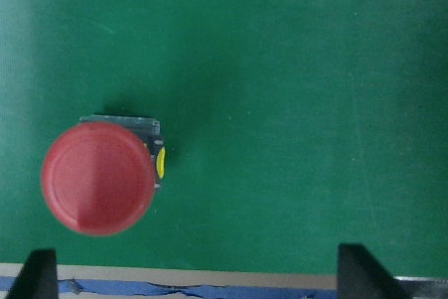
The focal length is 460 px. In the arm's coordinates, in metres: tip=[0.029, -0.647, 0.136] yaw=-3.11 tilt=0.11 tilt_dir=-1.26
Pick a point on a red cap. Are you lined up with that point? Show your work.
Red cap: at (96, 176)
Where the gripper would land: (189, 207)
Offset right in the image ~ -0.032 m
Offset up in the image ~ 0.029 m
Image right, in the arm's axes = (cos(yaw), sin(yaw)) = (cos(-3.11), sin(-3.11)) = (-1.000, -0.032)
Image up, in the arm's axes = (-sin(yaw), cos(yaw)) = (0.032, -1.000)
Move = offset right * image right + offset up * image up = -0.032 * (-1.000, -0.032) + 0.029 * (0.032, -1.000) = (0.033, -0.028) m
Goal = tip + move = (0.029, -0.647) + (0.033, -0.028) = (0.062, -0.675) m
Length of the move = sqrt(0.033**2 + (-0.028)**2) = 0.043 m
Lined up (within 0.02 m)? 0.043 >= 0.02, so no
